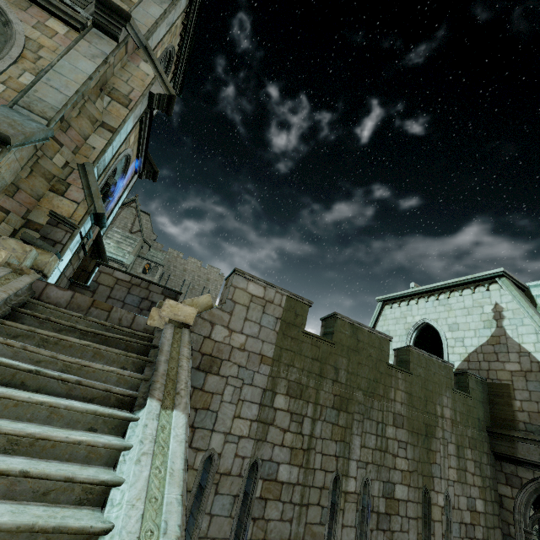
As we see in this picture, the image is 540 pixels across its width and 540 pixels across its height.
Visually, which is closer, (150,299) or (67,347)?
(67,347)

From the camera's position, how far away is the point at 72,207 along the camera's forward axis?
644 centimetres

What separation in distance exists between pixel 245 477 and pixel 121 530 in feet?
12.6

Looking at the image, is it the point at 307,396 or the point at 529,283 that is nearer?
the point at 307,396

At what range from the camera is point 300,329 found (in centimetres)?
700

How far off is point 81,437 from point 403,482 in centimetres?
811

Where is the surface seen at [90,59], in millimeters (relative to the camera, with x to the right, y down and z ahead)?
(-4589, -5388, 6910)

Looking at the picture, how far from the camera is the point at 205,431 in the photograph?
17.4ft

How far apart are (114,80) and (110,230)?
32.2 meters

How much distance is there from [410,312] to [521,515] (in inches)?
321

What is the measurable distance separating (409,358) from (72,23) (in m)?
13.3

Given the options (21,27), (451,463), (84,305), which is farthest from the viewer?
(451,463)

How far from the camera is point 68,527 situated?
2.17 meters

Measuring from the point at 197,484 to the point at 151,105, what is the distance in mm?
10447

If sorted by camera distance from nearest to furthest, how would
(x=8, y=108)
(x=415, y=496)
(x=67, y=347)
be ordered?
(x=67, y=347) < (x=8, y=108) < (x=415, y=496)

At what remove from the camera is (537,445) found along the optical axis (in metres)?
8.38

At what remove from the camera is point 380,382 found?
7.82 m

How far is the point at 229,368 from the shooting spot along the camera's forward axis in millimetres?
5859

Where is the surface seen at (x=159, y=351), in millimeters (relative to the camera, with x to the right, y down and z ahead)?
(-1864, 1368, 4535)

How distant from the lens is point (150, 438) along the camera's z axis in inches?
120

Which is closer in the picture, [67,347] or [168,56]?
[67,347]

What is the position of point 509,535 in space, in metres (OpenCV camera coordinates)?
(7.42, 8.23, 8.38)

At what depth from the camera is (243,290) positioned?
6.53 metres
